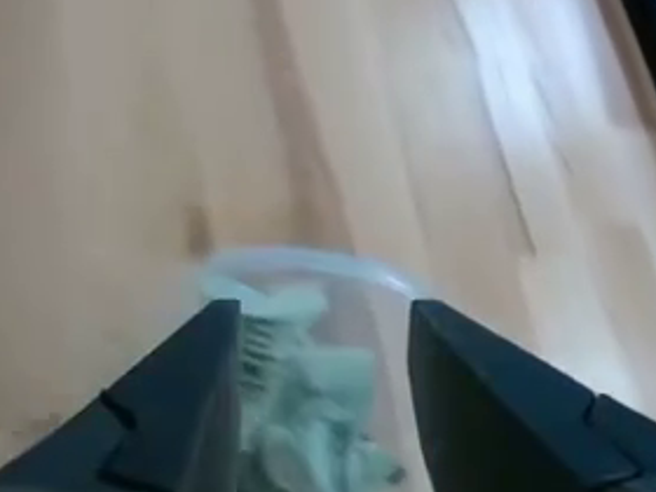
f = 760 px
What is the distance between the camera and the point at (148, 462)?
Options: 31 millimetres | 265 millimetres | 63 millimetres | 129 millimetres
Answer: 63 millimetres
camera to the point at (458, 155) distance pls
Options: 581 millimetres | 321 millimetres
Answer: 321 millimetres
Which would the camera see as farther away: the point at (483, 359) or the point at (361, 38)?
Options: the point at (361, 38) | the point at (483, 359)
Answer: the point at (361, 38)
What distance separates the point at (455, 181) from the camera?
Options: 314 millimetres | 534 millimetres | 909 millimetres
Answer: 314 millimetres
